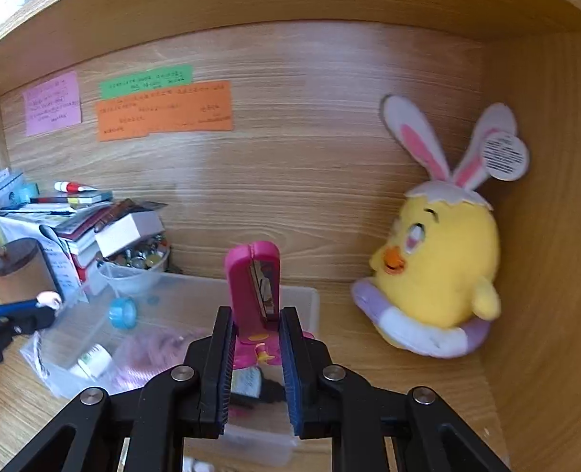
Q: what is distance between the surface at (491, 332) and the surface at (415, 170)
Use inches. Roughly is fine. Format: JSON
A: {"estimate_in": 8}
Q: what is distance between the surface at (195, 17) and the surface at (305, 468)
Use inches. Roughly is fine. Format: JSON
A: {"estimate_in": 17}
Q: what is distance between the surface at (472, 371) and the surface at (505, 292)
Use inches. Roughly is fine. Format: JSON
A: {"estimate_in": 4}
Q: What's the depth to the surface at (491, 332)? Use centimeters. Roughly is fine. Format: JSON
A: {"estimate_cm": 26}
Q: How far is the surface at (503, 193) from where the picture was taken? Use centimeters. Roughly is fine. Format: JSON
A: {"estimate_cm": 26}
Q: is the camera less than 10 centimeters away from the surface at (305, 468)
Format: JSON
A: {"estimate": false}
